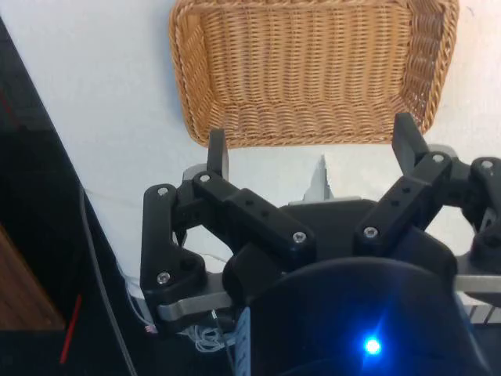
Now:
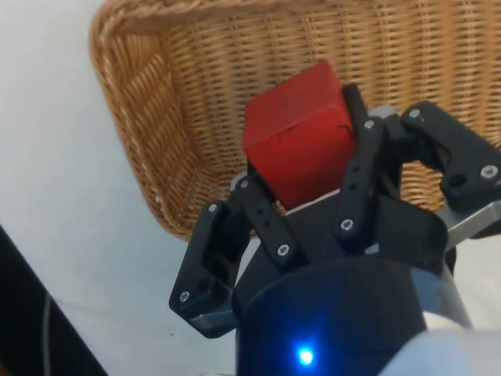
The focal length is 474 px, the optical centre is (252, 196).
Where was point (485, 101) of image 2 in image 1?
[390, 69]
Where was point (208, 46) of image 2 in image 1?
[230, 23]
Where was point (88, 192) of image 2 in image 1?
[130, 112]
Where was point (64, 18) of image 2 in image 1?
out of view
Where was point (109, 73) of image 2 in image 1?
[178, 38]
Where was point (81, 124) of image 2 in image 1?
[134, 65]
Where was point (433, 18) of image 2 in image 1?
[364, 18]
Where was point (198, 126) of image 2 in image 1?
[216, 72]
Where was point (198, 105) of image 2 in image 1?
[218, 58]
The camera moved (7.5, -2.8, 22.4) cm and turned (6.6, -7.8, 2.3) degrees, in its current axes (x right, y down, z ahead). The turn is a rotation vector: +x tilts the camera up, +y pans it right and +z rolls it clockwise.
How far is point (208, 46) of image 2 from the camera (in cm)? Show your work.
Same point in image 1: (230, 23)
Lens distortion: small
Without the rotation = (230, 23) rotated by (-6.6, 7.8, -2.3) degrees = (289, 82)
Disparity in x = 289 - 208 = 81 px
Pixels from centre = 289 - 252 = 37 px
Depth = (focal length × move right - pixels from centre × move ahead) / disparity = (474 × 7.5 - 37 × 22.4) / 81 = (3555 - 828.8) / 81 = 2726.2 / 81 = 33.7 cm
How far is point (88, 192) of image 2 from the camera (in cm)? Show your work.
Same point in image 1: (130, 112)
Lens distortion: small
Without the rotation = (130, 112) rotated by (-6.6, 7.8, -2.3) degrees = (196, 172)
Disparity in x = 196 - 88 = 108 px
Pixels from centre = 196 - 252 = -56 px
Depth = (focal length × move right - pixels from centre × move ahead) / disparity = (474 × 7.5 - (-56) × 22.4) / 108 = (3555 - (-1254.4)) / 108 = 4809.4 / 108 = 44.5 cm
